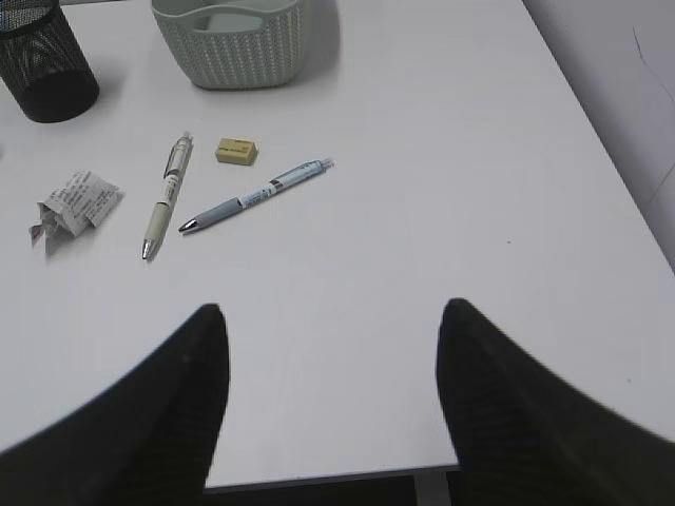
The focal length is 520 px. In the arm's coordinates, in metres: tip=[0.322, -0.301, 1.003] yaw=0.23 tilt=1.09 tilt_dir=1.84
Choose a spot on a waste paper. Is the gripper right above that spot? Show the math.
Waste paper: pixel (73, 203)
Spot straight below the gripper: below the picture
Offset right in the picture ≈ -0.214 m
Offset up in the picture ≈ 0.219 m
Picture right, in the arm's axes = (cos(yaw), sin(yaw)) = (cos(0.23), sin(0.23)) = (0.974, 0.228)
Picture up, in the arm's axes = (-sin(yaw), cos(yaw)) = (-0.228, 0.974)
Move = offset right * picture right + offset up * picture up = -0.214 * (0.974, 0.228) + 0.219 * (-0.228, 0.974) = (-0.258, 0.165) m
Target = tip + move = (0.322, -0.301) + (-0.258, 0.165) = (0.064, -0.136) m
Distance to move = sqrt((-0.258)^2 + 0.165^2) = 0.306 m
Lined up (within 0.02 m)? 0.306 >= 0.02, so no
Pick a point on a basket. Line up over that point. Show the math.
Basket: pixel (227, 43)
Spot straight below the gripper: below the picture
Offset right in the picture ≈ -0.104 m
Offset up in the picture ≈ 0.382 m
Picture right, in the arm's axes = (cos(yaw), sin(yaw)) = (cos(0.23), sin(0.23)) = (0.974, 0.228)
Picture up, in the arm's axes = (-sin(yaw), cos(yaw)) = (-0.228, 0.974)
Move = offset right * picture right + offset up * picture up = -0.104 * (0.974, 0.228) + 0.382 * (-0.228, 0.974) = (-0.188, 0.348) m
Target = tip + move = (0.322, -0.301) + (-0.188, 0.348) = (0.134, 0.047) m
Distance to move = sqrt((-0.188)^2 + 0.348^2) = 0.396 m
Lined up already (within 0.02 m)? 0.396 >= 0.02, so no
